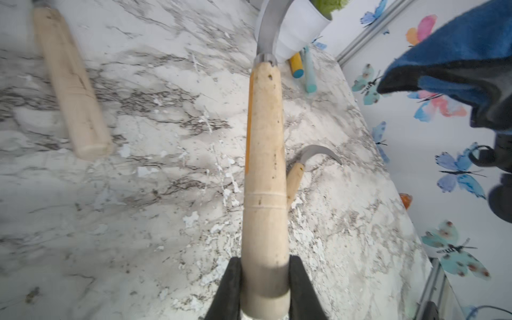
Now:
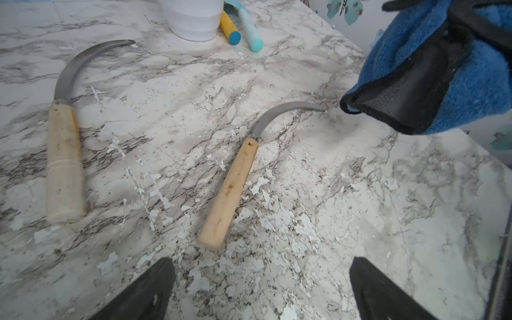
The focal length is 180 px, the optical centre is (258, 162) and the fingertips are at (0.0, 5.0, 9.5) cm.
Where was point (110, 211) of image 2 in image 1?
[196, 175]
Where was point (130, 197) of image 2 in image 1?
[212, 170]
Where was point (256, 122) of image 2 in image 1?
[302, 151]
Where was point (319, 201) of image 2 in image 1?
[329, 233]
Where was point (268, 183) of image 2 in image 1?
[301, 204]
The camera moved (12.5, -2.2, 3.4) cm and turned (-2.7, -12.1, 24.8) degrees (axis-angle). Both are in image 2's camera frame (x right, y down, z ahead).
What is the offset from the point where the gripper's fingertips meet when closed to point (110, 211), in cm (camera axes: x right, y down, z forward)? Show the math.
In image 1: (196, 175)
Lens distortion: small
Without the rotation = (196, 175) rotated by (2.7, 12.1, -24.8) degrees = (244, 182)
Parallax in x = 244 - 110 = 134 px
Pixels from centre = 244 - 258 = -14 px
Depth = (focal length × move right - pixels from centre × move ahead) / parallax = (180 × 12.5 - (-14) × 3.4) / 134 = (2250 - (-47.6)) / 134 = 2297.6 / 134 = 17.1 cm
Right of the camera ≈ -14.1 cm
Down from the camera ≈ 4.3 cm
From the fingertips = (right, down, depth) - fingertips = (-14.1, 4.3, 17.1) - (0.0, 5.0, 9.5) = (-14.1, -0.7, 7.6) cm
Between the fingers? no
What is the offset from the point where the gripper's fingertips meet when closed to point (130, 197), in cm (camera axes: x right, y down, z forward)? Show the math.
In image 1: (212, 170)
Lens distortion: small
Without the rotation = (212, 170) rotated by (2.7, 12.1, -24.8) degrees = (255, 172)
Parallax in x = 255 - 130 = 125 px
Pixels from centre = 255 - 258 = -3 px
Depth = (focal length × move right - pixels from centre × move ahead) / parallax = (180 × 12.5 - (-3) × 3.4) / 125 = (2250 - (-10.2)) / 125 = 2260.2 / 125 = 18.1 cm
Right of the camera ≈ -12.9 cm
Down from the camera ≈ 3.3 cm
From the fingertips = (right, down, depth) - fingertips = (-12.9, 3.3, 18.1) - (0.0, 5.0, 9.5) = (-12.9, -1.7, 8.6) cm
Between the fingers? no
